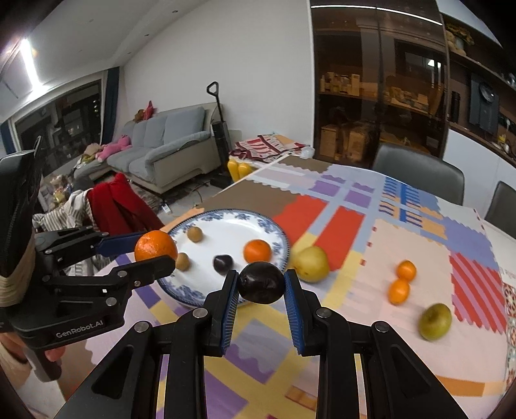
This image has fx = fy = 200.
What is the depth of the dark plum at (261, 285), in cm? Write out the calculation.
Real span ≈ 2.5 cm
Opposite edges: (261, 261), (261, 304)
Span in pixels = 304 − 261 = 43 px
Depth = focal length × real span / span in pixels = 200 × 2.5 / 43 = 11.6 cm
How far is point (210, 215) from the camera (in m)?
0.379
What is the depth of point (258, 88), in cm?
150.4
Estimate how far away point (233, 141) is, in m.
2.004
